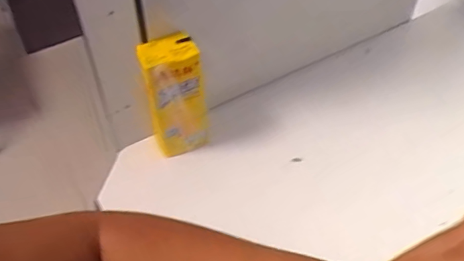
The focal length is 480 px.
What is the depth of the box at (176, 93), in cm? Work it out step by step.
Endpoints: (164, 36), (189, 151)
Real size ≈ 12.2 cm
Size in pixels = √((189 - 164)² + (151 - 36)²) = 118 px
Depth = focal length · real size / size in pixels = 480 · 12.2 / 118 = 49.6 cm
